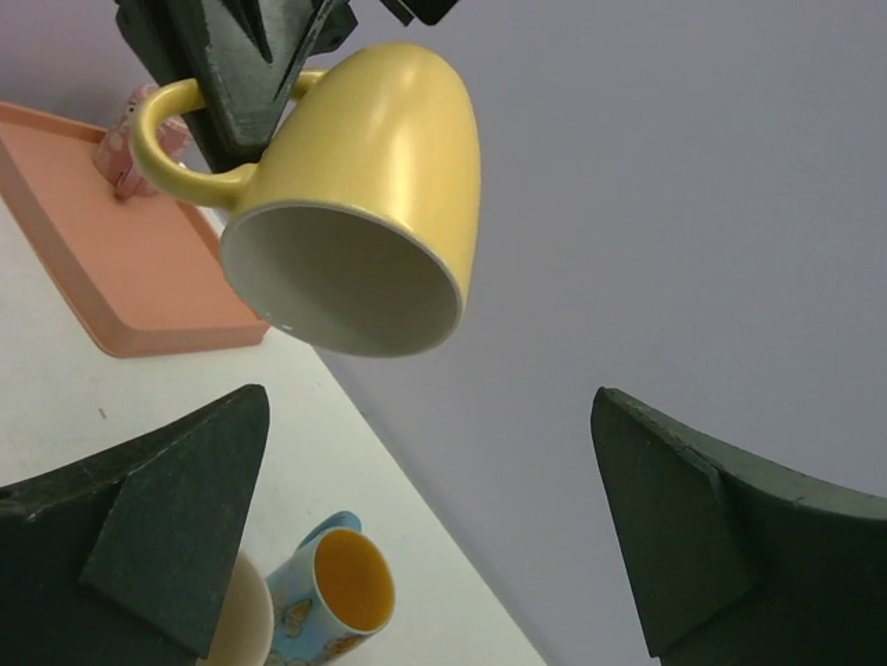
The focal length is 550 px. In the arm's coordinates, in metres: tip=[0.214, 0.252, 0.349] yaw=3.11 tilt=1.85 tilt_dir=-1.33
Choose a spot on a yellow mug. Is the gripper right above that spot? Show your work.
Yellow mug: pixel (349, 236)
Spot straight below the gripper: below the picture
Gap right in the picture: about -0.036 m
Gap up in the picture: about 0.092 m
Picture right, in the arm's axes = (cos(yaw), sin(yaw)) = (cos(3.11), sin(3.11)) = (-1.000, 0.032)
Picture up, in the arm's axes = (-sin(yaw), cos(yaw)) = (-0.032, -1.000)
Move = gap right * picture right + gap up * picture up = -0.036 * (-1.000, 0.032) + 0.092 * (-0.032, -1.000) = (0.033, -0.093) m
New position = tip + move = (0.214, 0.252) + (0.033, -0.093) = (0.247, 0.159) m
Distance to move = sqrt(0.033^2 + (-0.093)^2) = 0.099 m
Lined up (within 0.02 m)? 0.099 >= 0.02, so no
